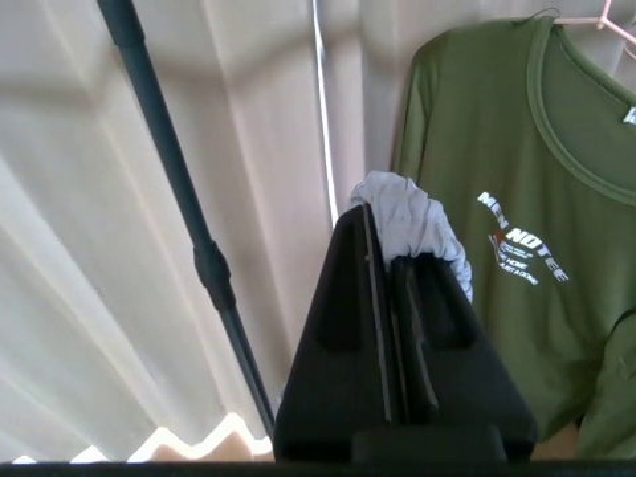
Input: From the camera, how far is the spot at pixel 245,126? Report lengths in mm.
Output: 598
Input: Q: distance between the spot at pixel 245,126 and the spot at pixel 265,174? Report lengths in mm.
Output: 76
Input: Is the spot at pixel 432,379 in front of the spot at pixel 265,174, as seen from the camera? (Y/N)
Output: Y
